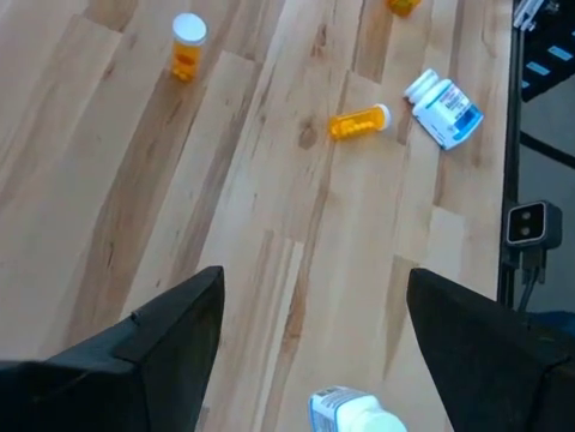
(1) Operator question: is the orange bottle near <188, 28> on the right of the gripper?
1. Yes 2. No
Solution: 2
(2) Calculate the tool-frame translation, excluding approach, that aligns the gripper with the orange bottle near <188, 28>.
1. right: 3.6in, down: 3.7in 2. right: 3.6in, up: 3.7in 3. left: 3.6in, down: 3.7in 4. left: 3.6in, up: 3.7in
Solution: 4
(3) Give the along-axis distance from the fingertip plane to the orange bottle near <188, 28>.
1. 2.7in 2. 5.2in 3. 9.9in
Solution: 3
